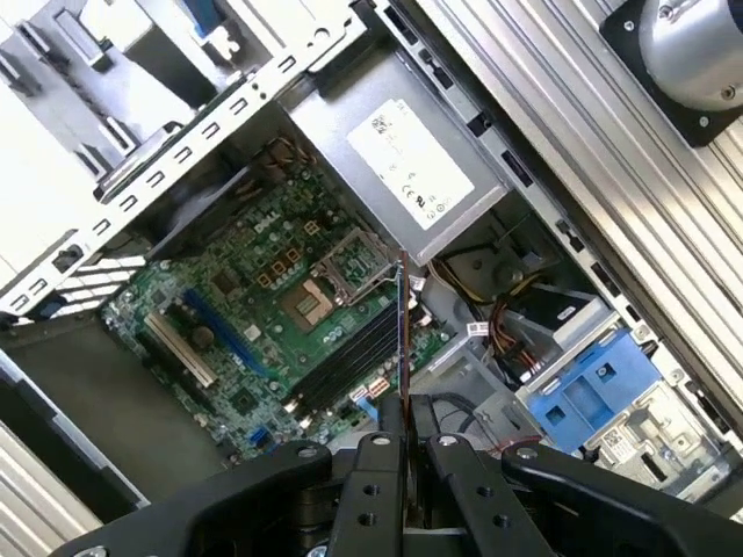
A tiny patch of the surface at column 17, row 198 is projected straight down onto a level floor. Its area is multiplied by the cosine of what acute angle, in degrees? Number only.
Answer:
0
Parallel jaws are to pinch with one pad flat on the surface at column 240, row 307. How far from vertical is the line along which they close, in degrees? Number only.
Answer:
0
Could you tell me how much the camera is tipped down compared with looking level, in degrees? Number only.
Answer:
85
